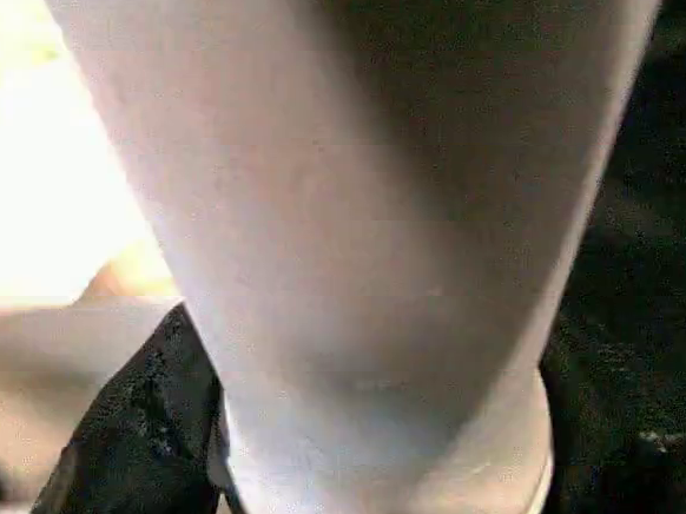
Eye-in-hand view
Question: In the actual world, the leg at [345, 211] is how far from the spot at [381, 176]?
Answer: Looks like 0.2 inches.

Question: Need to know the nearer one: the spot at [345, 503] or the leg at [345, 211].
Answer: The leg at [345, 211] is the nearer one.

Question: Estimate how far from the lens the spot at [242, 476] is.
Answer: Around 2.9 inches.

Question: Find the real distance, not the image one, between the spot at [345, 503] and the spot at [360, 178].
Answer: Looks like 2.0 inches.

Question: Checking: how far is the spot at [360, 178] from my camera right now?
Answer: 1.7 inches.

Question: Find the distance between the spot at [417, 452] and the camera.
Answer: I'd say 2.5 inches.

